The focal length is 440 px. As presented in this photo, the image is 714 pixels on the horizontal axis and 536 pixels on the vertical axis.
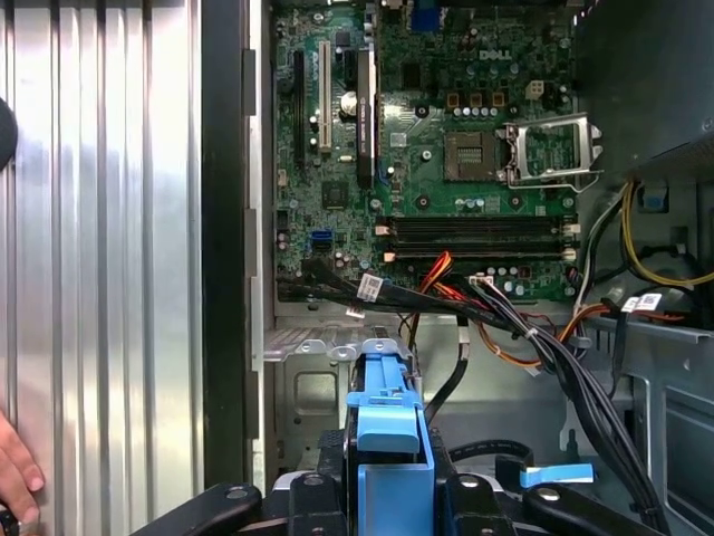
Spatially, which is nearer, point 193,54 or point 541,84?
point 541,84

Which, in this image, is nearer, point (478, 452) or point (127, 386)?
point (478, 452)

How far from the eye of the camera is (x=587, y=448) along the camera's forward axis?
313 mm

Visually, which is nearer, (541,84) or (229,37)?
(229,37)

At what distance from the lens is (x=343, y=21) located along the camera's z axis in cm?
36.1

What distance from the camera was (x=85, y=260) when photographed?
0.38 metres

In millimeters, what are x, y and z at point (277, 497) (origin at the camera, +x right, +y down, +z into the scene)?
(-19, 56, 110)

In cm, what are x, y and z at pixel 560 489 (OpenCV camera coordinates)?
(5.1, 5.3, 10.8)

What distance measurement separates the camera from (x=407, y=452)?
126 mm

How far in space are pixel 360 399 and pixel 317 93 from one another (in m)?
0.28

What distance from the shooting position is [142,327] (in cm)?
37.5

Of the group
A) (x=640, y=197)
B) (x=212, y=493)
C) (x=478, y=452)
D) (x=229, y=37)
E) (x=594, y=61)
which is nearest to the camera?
(x=212, y=493)

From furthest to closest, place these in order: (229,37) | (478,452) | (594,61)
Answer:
(594,61) → (478,452) → (229,37)

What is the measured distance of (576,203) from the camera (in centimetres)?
36.0

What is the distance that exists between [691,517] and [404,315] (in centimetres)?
19.4

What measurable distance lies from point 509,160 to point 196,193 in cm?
26.1

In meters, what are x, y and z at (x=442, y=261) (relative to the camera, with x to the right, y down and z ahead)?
(0.058, -0.007, 0.295)

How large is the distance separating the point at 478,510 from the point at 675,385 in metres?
0.22

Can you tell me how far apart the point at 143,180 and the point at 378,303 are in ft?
0.77

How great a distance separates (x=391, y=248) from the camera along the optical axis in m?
0.34

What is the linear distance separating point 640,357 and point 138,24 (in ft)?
1.53

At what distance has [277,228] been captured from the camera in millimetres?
355

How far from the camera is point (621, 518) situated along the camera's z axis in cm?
9.6
